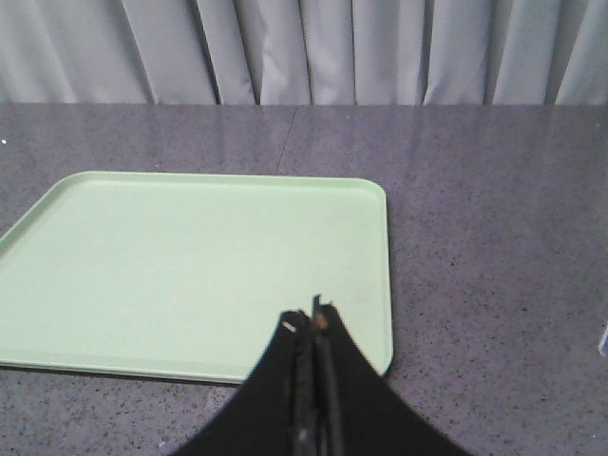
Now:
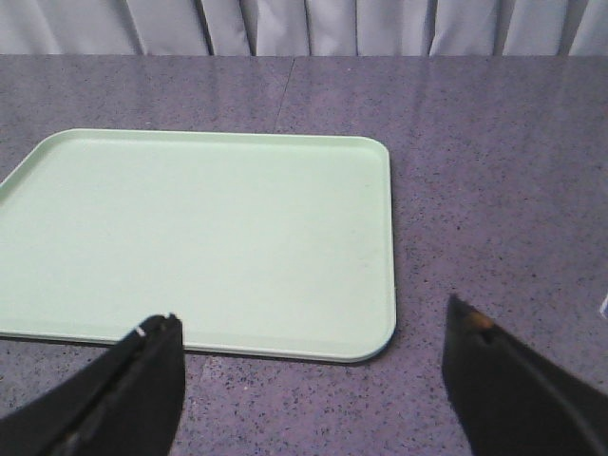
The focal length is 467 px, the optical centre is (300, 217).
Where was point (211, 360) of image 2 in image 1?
[215, 390]
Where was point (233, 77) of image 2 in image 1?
[238, 124]
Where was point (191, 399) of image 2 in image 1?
[195, 428]
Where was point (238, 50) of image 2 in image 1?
[244, 100]
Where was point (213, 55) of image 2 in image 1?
[220, 104]
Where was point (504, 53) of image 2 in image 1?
[494, 103]
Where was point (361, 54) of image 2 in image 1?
[359, 103]
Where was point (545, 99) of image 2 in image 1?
[533, 144]
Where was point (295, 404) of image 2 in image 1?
hidden
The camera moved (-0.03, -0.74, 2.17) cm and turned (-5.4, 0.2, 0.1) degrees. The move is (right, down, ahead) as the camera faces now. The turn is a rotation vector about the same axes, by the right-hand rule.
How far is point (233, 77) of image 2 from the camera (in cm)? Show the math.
Match in image 1: (238, 124)
Lens distortion: small
Corrected for the turn = (238, 124) rotated by (5.4, -0.2, -0.1) degrees = (235, 77)
Shift in x = 235 - 233 = 2 px, too small to triangulate
Estimated depth ~ 64.4 cm
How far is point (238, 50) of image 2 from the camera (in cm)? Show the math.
Match in image 1: (244, 100)
Lens distortion: small
Corrected for the turn = (244, 100) rotated by (5.4, -0.2, -0.1) degrees = (240, 52)
Shift in x = 240 - 238 = 2 px, too small to triangulate
Estimated depth ~ 71.5 cm
